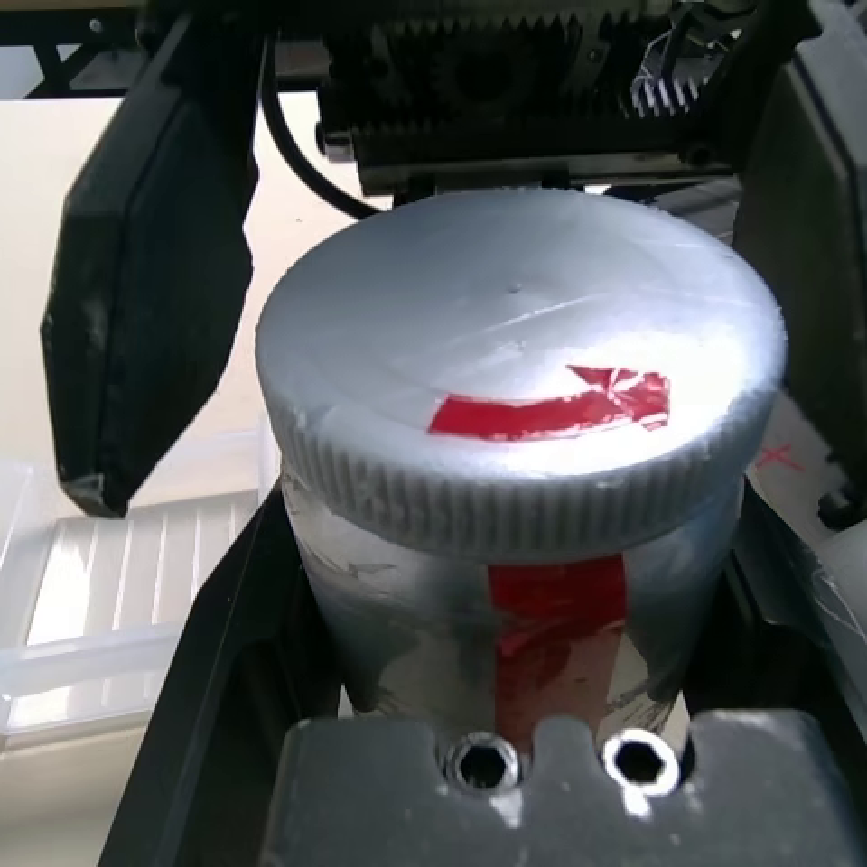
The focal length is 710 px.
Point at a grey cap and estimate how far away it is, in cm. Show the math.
Position in the image: (510, 374)
Opposite edges: (261, 375), (779, 375)
Apparent span = 779 - 261 = 518 px
Real span ≈ 5.6 cm
Distance = focal length · real span / apparent span = 710 · 5.6 / 518 = 7.7 cm
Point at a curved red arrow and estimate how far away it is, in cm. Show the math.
Position in the image: (622, 396)
Opposite edges: (438, 413), (666, 392)
Apparent span = √((666 - 438)² + (413 - 392)²) = 229 px
Real span ≈ 2.3 cm
Distance = focal length · real span / apparent span = 710 · 2.3 / 229 = 7.1 cm
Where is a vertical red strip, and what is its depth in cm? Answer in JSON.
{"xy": [562, 631], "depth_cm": 7.8}
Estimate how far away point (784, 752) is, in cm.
6.7
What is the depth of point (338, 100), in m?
0.120
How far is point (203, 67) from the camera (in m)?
0.097
